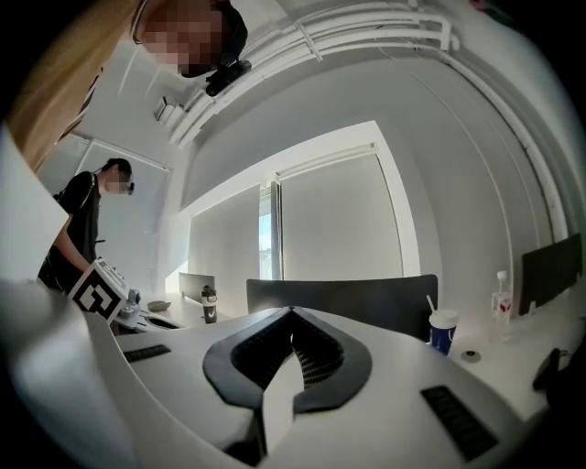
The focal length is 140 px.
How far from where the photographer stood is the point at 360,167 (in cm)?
75.1

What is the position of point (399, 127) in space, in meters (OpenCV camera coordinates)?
(0.538, -0.557, 0.481)

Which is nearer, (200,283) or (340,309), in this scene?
(340,309)

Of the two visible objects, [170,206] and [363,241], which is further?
[170,206]

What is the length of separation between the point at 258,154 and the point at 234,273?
924 mm

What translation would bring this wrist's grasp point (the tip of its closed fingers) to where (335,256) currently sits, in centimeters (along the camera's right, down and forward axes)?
(24.7, 4.8, 65.1)

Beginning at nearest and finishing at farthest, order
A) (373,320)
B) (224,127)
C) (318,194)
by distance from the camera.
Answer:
1. (373,320)
2. (318,194)
3. (224,127)

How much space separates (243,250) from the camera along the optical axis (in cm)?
102.1

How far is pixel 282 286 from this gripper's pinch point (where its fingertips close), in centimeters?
48.9

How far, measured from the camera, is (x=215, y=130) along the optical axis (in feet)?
5.004

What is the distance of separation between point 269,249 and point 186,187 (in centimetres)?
163.1

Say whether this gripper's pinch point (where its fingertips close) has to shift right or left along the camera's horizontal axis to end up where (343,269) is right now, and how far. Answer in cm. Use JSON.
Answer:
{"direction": "right", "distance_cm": 28.7}

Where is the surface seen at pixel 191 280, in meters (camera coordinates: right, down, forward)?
(-0.873, 0.368, 1.014)

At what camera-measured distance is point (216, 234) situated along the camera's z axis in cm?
122.9

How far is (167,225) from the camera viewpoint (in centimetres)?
134.8

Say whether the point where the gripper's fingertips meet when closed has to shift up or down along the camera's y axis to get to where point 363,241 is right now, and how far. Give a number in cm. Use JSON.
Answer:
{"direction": "up", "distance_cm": 3.6}

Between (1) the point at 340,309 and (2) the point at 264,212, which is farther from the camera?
(2) the point at 264,212

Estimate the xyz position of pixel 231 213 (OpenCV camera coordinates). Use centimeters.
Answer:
(-54.8, -21.6, 116.1)

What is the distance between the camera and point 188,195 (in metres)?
1.474

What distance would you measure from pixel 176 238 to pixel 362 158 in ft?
6.784

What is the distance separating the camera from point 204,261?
128.0 cm

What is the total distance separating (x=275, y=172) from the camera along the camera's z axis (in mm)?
991

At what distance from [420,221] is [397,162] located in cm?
27.6

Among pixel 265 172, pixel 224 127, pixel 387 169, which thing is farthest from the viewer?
pixel 224 127

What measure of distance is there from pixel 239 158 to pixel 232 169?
11.0cm

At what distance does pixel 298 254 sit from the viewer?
0.867 meters

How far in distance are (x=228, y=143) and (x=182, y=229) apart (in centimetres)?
119.0
